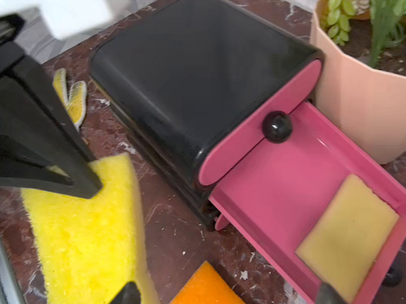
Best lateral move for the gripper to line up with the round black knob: right.
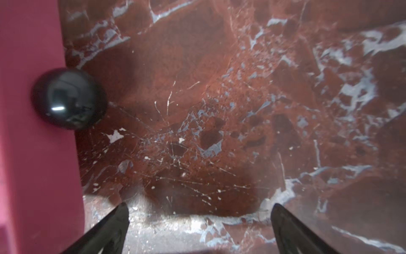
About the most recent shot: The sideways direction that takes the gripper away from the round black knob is right.
